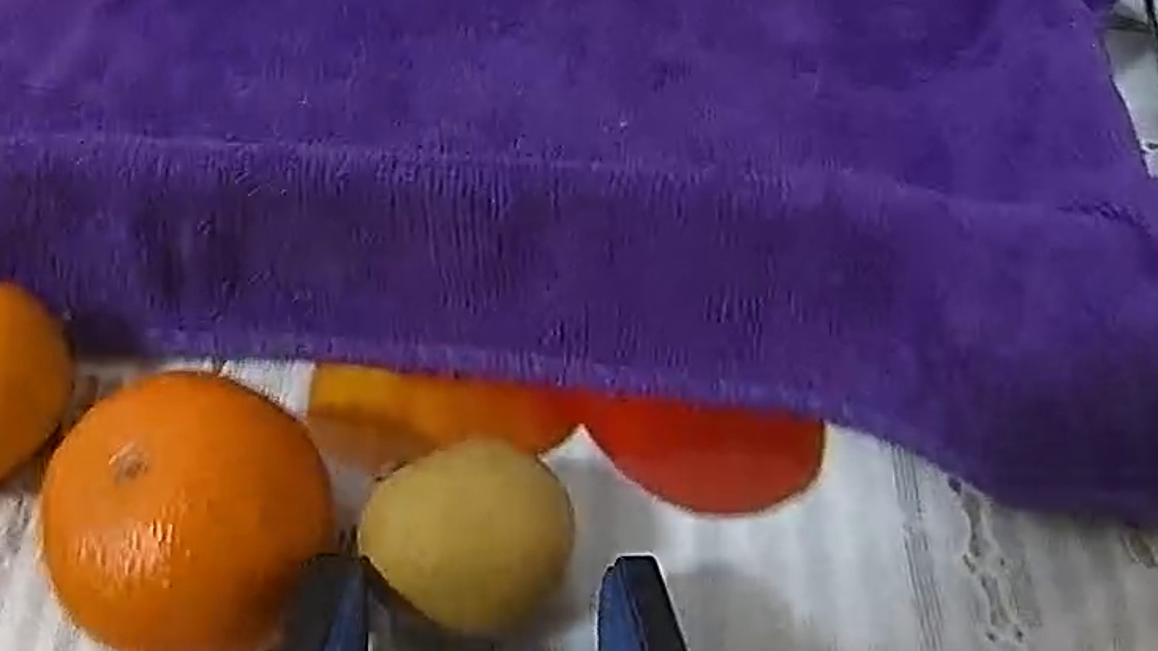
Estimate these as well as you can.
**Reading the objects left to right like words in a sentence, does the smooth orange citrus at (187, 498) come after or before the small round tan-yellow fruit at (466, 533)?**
Before.

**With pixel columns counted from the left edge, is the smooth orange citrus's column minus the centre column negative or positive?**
Negative.

